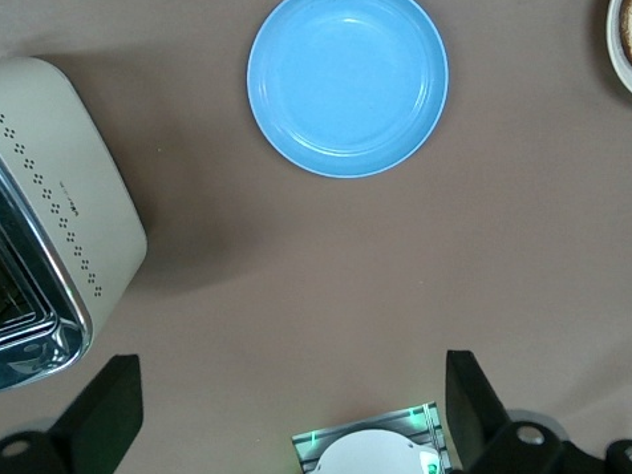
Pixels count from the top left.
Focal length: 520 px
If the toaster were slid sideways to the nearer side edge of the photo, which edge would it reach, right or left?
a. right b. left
b
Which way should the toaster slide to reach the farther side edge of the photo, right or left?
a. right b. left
a
